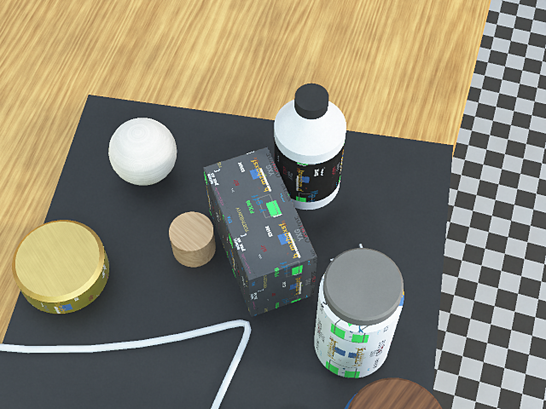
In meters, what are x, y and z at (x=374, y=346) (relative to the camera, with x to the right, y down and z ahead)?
(0.083, 0.116, 0.707)

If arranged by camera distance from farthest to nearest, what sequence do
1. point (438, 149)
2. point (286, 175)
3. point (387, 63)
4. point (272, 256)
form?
point (387, 63) → point (438, 149) → point (286, 175) → point (272, 256)

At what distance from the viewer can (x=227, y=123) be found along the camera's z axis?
2.999ft

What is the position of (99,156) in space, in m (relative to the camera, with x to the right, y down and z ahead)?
(-0.179, -0.050, 0.895)

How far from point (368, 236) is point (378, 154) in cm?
9.7

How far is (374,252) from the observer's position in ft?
2.255

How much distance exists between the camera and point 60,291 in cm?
78.1

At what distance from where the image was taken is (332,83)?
0.944 m

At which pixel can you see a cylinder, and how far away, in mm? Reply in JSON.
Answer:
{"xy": [192, 239], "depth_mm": 808}

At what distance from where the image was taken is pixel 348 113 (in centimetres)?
92.4

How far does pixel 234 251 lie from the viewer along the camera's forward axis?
2.525 ft

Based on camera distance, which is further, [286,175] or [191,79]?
[191,79]

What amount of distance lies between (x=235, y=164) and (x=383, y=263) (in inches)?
7.24

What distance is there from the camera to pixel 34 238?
0.808m

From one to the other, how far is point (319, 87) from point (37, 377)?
0.360 m

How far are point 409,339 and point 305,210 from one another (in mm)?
165

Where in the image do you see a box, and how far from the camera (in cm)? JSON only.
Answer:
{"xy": [260, 231], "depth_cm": 75.7}

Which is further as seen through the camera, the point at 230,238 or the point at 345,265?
the point at 230,238

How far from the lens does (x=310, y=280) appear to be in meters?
0.784
